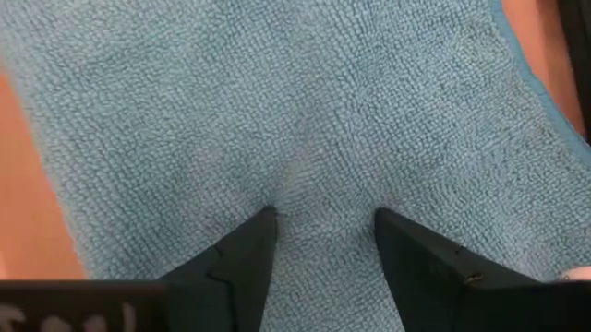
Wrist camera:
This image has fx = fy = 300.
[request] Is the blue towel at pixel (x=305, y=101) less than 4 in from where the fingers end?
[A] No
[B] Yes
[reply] B
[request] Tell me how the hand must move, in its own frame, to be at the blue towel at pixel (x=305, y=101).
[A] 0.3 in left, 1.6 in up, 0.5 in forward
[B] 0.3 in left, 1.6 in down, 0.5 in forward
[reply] A
